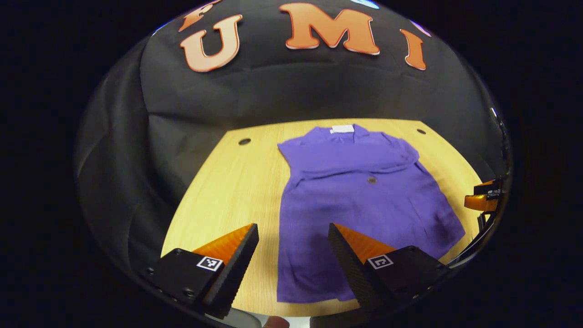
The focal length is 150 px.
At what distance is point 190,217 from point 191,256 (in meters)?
0.346

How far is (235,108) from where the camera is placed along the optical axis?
0.611 meters

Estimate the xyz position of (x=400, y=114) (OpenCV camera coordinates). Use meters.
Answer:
(0.622, -0.342, 0.606)

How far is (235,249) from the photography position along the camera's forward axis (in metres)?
0.088

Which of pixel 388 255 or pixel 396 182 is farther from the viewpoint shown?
pixel 396 182

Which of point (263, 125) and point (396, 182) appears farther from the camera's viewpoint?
point (263, 125)

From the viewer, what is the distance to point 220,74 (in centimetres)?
44.8

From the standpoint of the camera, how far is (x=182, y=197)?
76.2cm

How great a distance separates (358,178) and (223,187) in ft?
1.255

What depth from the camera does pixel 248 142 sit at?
59.8 centimetres

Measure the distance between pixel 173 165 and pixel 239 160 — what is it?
0.583 m

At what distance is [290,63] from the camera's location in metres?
0.432

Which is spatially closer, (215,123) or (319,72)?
(319,72)

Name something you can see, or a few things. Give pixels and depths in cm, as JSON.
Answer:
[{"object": "small round button", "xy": [372, 180], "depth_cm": 33.8}, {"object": "light wooden tabletop", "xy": [227, 181], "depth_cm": 41.9}, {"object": "white tag", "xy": [342, 129], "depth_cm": 57.4}]

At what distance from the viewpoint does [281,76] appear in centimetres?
48.6

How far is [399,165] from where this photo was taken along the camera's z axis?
359 millimetres

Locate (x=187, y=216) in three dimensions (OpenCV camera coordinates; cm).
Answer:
(-29.6, 16.0, 31.7)

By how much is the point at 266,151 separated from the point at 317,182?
0.817 feet
